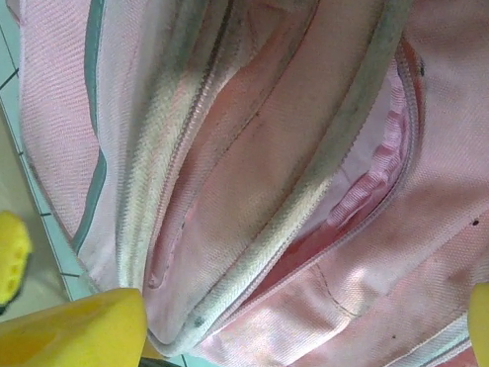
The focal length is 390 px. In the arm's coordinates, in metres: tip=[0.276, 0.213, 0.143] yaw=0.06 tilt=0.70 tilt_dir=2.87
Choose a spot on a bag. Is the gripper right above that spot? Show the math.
Bag: at (301, 129)
Where the gripper would land: (402, 229)
Gap right in the image: about -0.013 m
Gap up in the image: about 0.040 m
Image right, in the arm's axes = (cos(yaw), sin(yaw)) = (cos(0.06), sin(0.06)) = (0.998, 0.060)
Image up, in the arm's axes = (-sin(yaw), cos(yaw)) = (-0.060, 0.998)
Move = gap right * image right + gap up * image up = -0.013 * (0.998, 0.060) + 0.040 * (-0.060, 0.998) = (-0.015, 0.039) m
Goal = tip + move = (0.276, 0.213) + (-0.015, 0.039) = (0.261, 0.252) m
Length of the move = sqrt((-0.015)^2 + 0.039^2) = 0.042 m
Lined up (within 0.02 m)? 0.042 >= 0.02, so no
